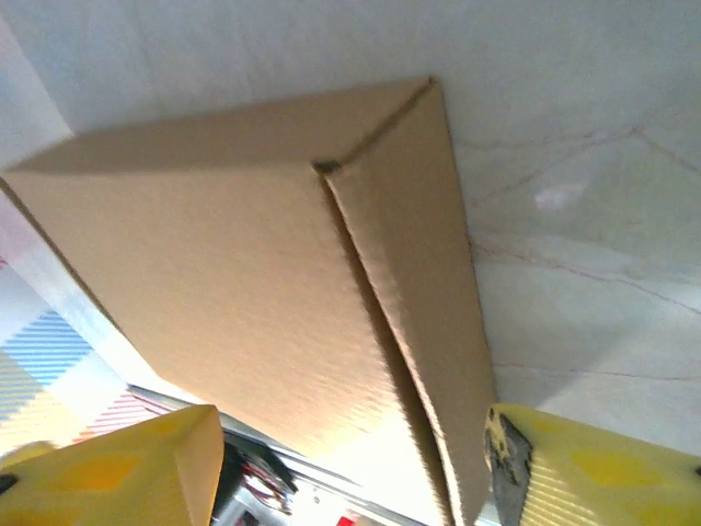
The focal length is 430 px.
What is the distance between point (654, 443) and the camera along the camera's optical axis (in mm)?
128

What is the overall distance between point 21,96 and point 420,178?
0.766 feet

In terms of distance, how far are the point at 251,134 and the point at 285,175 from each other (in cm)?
3.2

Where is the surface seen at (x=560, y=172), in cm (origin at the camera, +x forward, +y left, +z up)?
(9.3, -4.7, 2.0)

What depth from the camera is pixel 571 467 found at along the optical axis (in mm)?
65

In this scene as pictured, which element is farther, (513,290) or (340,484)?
(340,484)

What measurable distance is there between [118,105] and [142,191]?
8.2cm

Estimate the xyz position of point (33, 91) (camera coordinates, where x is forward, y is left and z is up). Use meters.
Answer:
(0.208, 0.152, 0.084)

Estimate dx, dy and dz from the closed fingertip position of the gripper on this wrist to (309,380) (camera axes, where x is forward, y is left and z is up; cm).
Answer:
(4.0, 1.3, -0.1)

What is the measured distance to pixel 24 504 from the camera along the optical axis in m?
0.058

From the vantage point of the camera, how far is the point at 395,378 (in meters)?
0.104

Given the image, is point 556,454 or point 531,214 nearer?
point 556,454

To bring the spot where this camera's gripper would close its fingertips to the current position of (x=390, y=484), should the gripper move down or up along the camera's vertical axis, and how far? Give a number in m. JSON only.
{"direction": "down", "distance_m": 0.044}

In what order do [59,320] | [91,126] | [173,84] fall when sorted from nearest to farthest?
[173,84] < [91,126] < [59,320]

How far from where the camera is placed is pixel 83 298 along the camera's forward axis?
45.6cm

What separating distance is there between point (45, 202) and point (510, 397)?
0.195 metres

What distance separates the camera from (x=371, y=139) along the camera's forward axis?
3.08 inches

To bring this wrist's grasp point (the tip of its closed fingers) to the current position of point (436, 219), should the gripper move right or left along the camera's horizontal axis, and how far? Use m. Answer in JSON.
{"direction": "right", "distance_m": 0.020}

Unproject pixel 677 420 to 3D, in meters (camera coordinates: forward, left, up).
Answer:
(0.118, -0.092, -0.043)

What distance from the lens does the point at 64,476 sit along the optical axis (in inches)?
2.58

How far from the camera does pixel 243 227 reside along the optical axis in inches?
3.87

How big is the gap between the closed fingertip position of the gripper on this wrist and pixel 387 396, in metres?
0.021

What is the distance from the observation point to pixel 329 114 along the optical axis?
97 mm

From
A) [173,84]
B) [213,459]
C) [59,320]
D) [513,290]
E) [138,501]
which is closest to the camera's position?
[138,501]

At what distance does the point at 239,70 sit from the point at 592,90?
0.093 m

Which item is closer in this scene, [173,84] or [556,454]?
[556,454]

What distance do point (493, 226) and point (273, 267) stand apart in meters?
0.057
